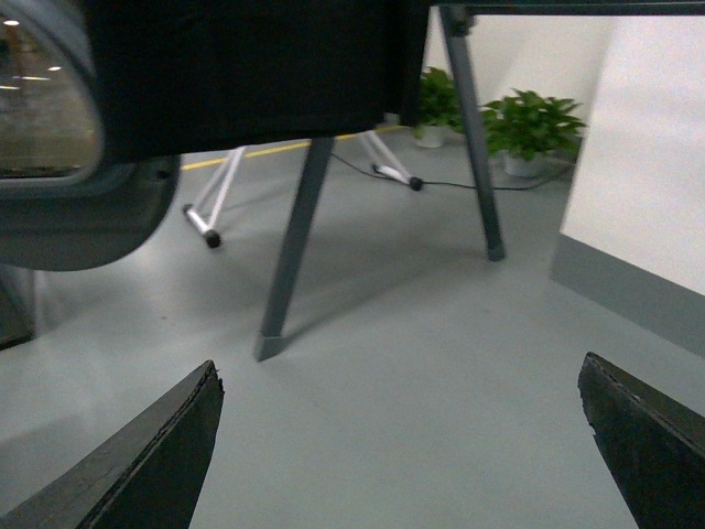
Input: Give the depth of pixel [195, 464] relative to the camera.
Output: 8.8 cm
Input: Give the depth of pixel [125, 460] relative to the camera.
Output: 6.9 cm
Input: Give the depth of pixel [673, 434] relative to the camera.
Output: 7.4 cm
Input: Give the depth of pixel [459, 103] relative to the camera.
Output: 100.1 cm
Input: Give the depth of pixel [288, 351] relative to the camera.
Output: 88.3 cm
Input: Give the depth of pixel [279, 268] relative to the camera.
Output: 83.7 cm
